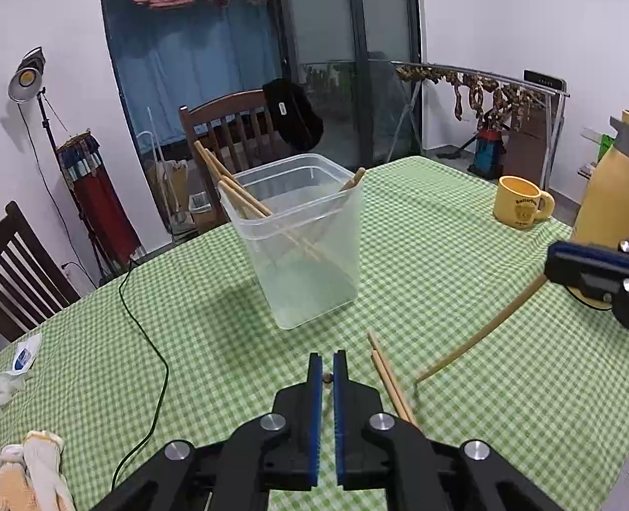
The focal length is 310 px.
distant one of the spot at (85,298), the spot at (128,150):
the spot at (128,150)
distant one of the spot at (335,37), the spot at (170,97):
the spot at (170,97)
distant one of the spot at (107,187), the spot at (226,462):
the spot at (107,187)
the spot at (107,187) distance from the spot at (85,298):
1.07 m
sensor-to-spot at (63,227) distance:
1.26 m
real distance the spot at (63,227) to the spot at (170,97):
1.76 m
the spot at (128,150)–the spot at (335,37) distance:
1.58 m
